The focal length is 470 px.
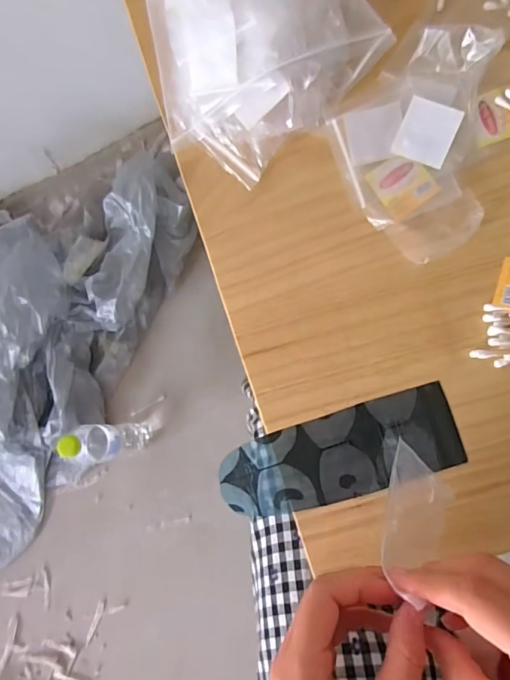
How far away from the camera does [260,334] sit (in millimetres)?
353

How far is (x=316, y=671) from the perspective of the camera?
22.0 centimetres

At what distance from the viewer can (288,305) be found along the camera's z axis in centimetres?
35.2

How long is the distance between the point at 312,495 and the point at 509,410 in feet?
0.494

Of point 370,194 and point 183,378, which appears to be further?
point 183,378

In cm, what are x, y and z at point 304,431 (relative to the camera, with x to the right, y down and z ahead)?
(3.7, 6.8, 34.1)

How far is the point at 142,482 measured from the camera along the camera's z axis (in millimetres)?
912

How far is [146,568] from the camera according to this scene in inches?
35.28

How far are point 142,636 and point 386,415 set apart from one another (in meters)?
0.814

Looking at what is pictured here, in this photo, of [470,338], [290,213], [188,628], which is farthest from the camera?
[188,628]

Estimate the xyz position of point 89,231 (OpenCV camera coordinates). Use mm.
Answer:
(-304, -198, 902)

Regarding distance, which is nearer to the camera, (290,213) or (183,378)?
(290,213)

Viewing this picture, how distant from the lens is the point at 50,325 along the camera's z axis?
86.2 cm

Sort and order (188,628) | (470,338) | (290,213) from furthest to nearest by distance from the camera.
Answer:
(188,628)
(290,213)
(470,338)

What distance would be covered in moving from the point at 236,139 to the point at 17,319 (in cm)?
61.7

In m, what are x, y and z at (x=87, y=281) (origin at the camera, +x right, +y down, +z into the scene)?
(-0.291, -0.101, 0.851)

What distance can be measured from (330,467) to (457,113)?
0.271 metres

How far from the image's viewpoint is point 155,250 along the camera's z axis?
888mm

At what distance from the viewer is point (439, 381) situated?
32.5 centimetres

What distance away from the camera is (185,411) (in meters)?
0.921

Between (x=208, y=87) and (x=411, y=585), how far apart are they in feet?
1.169

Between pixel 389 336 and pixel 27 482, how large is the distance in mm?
859

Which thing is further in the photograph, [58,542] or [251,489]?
[58,542]
